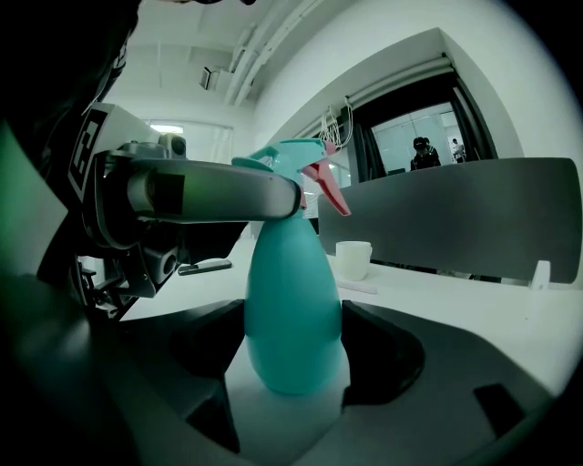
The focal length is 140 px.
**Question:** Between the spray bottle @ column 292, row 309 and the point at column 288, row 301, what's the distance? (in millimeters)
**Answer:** It comes to 5 mm.

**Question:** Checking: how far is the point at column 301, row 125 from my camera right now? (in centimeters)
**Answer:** Roughly 100.5 cm.

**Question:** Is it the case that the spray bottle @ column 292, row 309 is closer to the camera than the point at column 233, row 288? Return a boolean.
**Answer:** True

